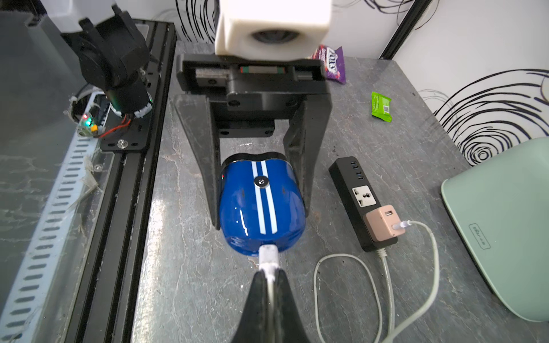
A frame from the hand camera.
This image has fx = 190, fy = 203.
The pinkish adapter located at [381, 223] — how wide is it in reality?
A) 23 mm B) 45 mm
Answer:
B) 45 mm
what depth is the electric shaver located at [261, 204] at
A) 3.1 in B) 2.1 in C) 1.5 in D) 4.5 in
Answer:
D) 4.5 in
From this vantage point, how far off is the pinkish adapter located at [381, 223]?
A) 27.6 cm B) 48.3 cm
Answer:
A) 27.6 cm
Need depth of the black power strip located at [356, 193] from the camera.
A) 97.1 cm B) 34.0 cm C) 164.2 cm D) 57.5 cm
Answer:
B) 34.0 cm
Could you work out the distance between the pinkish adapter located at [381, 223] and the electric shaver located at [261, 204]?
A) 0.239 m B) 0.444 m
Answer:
A) 0.239 m
